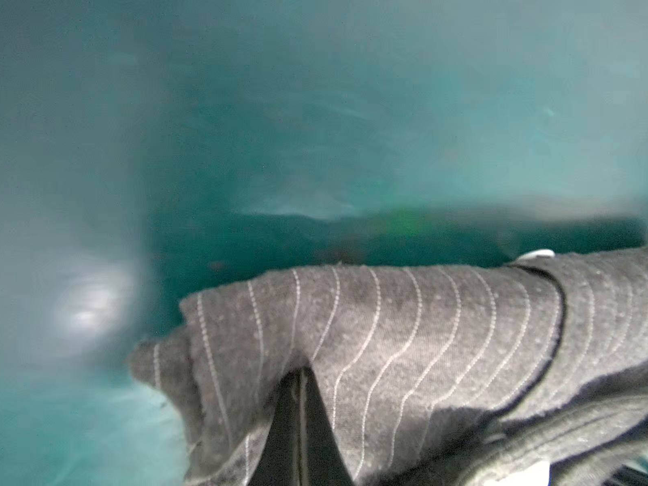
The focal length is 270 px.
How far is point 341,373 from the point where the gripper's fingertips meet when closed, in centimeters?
1.8

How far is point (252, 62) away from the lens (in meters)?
0.058

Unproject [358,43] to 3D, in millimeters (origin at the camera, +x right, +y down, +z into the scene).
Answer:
(8, -44, 64)

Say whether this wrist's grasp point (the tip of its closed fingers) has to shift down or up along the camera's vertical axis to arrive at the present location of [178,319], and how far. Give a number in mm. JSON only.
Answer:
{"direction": "up", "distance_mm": 28}

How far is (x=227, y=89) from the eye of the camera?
0.058m

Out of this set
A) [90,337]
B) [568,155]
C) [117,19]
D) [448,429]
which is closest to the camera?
[117,19]

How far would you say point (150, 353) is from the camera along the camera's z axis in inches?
2.99

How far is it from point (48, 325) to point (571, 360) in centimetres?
19.2

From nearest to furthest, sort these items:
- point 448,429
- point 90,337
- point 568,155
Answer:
point 90,337
point 568,155
point 448,429

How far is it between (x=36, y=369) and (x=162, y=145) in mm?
66

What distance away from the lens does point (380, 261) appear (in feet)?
0.320

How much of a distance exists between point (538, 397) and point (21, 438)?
7.73 inches

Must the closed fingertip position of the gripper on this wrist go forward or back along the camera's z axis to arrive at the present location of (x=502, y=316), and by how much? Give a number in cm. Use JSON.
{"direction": "forward", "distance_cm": 2.0}

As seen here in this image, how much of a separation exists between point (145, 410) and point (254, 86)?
98 millimetres

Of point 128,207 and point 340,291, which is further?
point 340,291

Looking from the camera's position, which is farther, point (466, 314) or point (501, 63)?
point (466, 314)

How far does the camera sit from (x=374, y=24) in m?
0.064

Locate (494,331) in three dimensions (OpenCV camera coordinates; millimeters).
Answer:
(66, 33, 115)

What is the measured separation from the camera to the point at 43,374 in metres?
0.067

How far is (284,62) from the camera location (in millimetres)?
60

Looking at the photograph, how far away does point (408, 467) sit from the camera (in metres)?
0.133

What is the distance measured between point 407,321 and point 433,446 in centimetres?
7.3

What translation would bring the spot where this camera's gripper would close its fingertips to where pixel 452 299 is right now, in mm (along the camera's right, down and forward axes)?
(57, -29, 13)

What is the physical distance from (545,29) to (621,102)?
0.049 metres

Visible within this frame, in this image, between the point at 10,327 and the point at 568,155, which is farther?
the point at 568,155

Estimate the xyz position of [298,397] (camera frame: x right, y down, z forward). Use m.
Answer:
(-0.008, 0.043, 0.082)

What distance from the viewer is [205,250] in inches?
2.78
